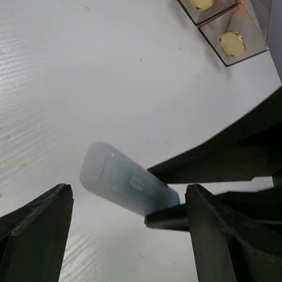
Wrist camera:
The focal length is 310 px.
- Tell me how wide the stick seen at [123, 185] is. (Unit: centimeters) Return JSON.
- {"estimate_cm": 2.2}
